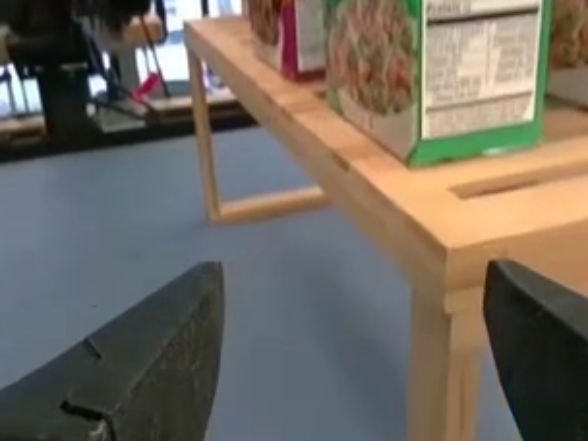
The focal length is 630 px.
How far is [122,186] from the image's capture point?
1.975 ft

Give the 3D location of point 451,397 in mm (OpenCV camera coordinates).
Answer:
(39, 43, 155)

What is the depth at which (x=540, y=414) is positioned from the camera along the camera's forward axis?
90 millimetres

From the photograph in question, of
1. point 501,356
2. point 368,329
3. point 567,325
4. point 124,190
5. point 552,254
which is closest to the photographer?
point 567,325

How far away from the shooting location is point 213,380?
9.7 centimetres

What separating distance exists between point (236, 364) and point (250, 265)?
0.331 feet

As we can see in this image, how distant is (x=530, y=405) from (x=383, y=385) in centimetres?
24.1

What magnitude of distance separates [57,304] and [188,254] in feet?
0.327

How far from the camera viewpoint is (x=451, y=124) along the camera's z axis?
0.184m

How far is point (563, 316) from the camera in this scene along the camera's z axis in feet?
0.273

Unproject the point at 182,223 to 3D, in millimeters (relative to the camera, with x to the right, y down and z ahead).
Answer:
(-92, 2, 528)

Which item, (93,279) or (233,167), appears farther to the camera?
(233,167)

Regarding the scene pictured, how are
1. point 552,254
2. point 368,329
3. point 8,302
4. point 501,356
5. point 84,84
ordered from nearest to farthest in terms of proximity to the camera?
point 501,356
point 552,254
point 368,329
point 8,302
point 84,84

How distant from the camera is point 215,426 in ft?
1.010

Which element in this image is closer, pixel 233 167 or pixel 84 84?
pixel 233 167

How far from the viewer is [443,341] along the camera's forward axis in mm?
150

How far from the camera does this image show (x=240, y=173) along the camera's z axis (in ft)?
2.051

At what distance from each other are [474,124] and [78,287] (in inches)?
13.41

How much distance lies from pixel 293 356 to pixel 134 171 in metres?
0.350

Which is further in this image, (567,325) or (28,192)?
(28,192)

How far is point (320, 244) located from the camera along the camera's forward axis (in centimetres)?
45.2

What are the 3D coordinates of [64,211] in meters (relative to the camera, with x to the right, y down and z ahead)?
(-0.202, -0.008, 0.559)

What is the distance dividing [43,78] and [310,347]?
0.520m
